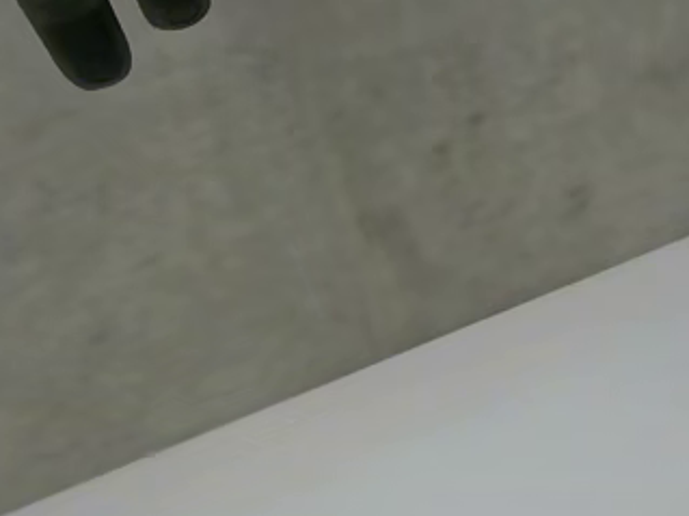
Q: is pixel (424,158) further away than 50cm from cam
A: yes
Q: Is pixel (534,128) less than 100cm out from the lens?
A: yes
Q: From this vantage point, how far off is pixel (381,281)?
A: about 71.1cm
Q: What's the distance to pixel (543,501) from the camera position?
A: about 40.6cm
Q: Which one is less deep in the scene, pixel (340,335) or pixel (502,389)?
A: pixel (502,389)
